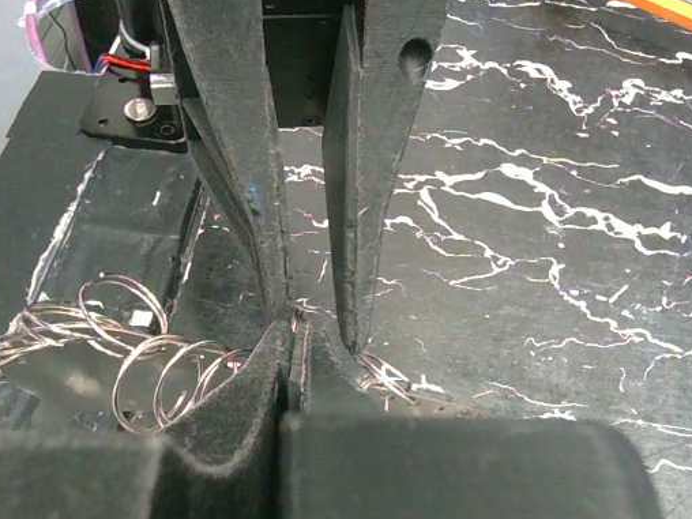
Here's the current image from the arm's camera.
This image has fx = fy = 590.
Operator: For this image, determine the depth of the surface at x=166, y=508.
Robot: 0.037 metres
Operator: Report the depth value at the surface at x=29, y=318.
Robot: 0.290 metres
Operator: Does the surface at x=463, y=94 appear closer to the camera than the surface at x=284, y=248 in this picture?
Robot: nope
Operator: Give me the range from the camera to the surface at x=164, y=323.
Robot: 0.299 metres
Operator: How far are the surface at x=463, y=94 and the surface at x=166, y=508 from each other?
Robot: 0.410 metres
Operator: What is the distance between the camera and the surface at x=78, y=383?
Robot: 0.279 metres
